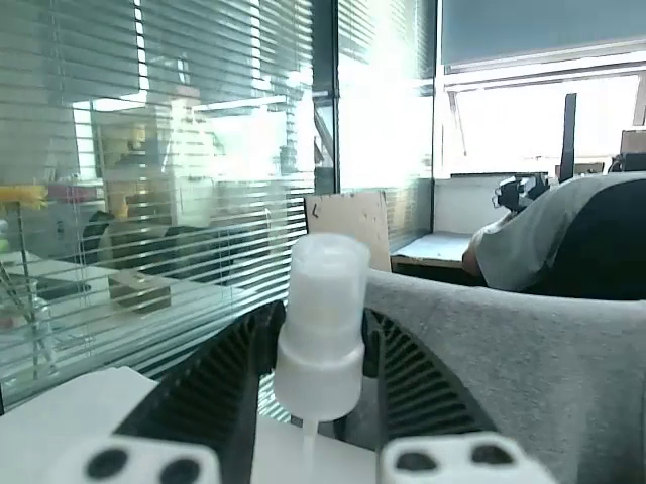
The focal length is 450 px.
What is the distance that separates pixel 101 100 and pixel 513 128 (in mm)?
1953

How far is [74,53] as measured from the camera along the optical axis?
0.82 metres

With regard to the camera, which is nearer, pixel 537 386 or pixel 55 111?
pixel 537 386

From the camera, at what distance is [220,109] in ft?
3.70

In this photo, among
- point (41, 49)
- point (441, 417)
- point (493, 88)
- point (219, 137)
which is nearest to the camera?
point (441, 417)

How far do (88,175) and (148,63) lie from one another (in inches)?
11.00

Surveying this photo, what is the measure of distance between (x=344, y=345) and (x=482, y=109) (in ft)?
8.00

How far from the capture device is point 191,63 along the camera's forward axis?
41.11 inches

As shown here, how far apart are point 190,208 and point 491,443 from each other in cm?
105.1

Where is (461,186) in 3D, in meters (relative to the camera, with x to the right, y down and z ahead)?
(0.701, -0.302, 2.446)

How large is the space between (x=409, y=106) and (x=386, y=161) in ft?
1.12

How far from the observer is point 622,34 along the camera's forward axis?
1.94m

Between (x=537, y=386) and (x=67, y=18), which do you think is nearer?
(x=537, y=386)

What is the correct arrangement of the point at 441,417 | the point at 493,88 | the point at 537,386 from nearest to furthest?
the point at 441,417, the point at 537,386, the point at 493,88

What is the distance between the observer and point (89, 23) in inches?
32.99

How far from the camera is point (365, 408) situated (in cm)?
57.8

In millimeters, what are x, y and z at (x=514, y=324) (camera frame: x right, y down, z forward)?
(188, 84, 468)

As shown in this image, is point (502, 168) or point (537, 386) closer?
point (537, 386)

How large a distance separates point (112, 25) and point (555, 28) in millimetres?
1968

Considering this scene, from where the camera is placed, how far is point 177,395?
0.298 feet

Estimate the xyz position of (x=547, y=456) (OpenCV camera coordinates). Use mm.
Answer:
(216, 214, 456)

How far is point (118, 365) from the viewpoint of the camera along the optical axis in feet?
3.00

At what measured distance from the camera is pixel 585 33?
2.02 meters
